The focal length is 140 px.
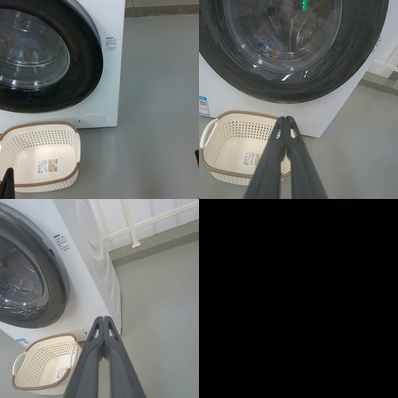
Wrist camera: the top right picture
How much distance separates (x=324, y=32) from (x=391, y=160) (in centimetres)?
72.6

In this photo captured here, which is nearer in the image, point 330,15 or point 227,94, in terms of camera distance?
point 330,15

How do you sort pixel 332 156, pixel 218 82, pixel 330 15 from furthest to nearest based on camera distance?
pixel 332 156
pixel 218 82
pixel 330 15

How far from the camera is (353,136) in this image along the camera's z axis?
2.481 feet

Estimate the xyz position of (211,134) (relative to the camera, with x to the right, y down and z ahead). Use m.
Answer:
(-0.268, 0.107, 0.396)

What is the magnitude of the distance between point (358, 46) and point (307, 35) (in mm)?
141

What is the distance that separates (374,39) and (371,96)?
3.323 feet

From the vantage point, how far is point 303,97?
16.80 inches

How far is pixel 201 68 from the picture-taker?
39.2 cm

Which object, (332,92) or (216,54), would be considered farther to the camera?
(332,92)

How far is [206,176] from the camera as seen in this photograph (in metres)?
0.405

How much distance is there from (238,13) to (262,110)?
0.327 metres

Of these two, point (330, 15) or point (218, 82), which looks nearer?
point (330, 15)

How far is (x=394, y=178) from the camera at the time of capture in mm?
629

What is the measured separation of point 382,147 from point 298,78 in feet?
2.177

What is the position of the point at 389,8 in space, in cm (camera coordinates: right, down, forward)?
(21.5, -21.5, 31.4)

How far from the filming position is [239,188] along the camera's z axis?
40.7 centimetres

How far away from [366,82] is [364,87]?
0.193 ft

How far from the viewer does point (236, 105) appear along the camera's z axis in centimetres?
49.7

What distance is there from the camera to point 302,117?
1.807ft

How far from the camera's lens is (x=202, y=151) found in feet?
1.109

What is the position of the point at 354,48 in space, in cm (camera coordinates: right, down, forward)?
(13.7, -12.7, 33.5)

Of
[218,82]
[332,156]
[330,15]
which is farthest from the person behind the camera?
[332,156]
